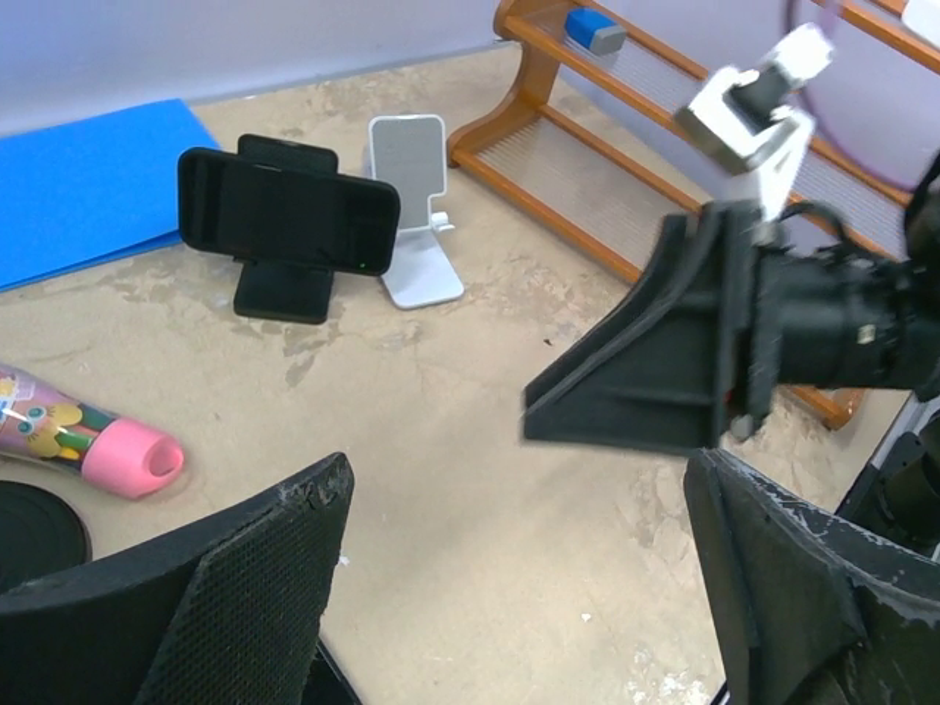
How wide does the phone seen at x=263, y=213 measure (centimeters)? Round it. 7 centimeters
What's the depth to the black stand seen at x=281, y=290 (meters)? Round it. 0.50 meters
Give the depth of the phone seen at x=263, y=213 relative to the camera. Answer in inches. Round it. 18 inches
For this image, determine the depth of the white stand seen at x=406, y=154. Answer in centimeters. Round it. 52 centimeters
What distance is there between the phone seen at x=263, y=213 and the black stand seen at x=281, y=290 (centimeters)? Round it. 7 centimeters
